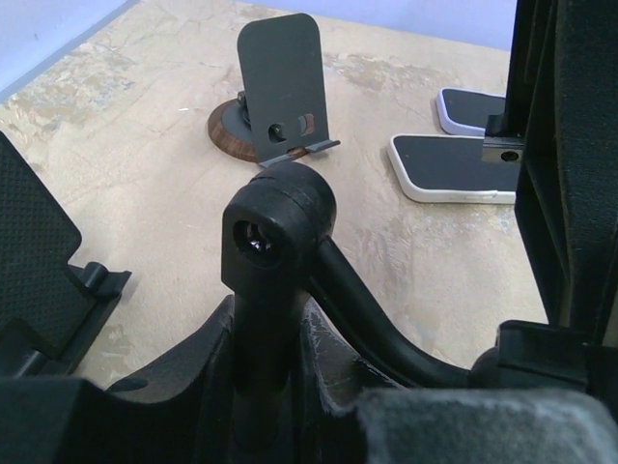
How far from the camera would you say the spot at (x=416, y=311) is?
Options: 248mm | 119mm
248mm
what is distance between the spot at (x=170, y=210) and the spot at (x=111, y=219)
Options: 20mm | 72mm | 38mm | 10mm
38mm
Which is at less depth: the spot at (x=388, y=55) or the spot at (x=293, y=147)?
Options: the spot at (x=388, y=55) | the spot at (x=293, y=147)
the spot at (x=293, y=147)
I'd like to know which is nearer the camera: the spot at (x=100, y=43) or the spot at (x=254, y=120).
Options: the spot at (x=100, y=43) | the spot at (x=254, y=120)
the spot at (x=254, y=120)
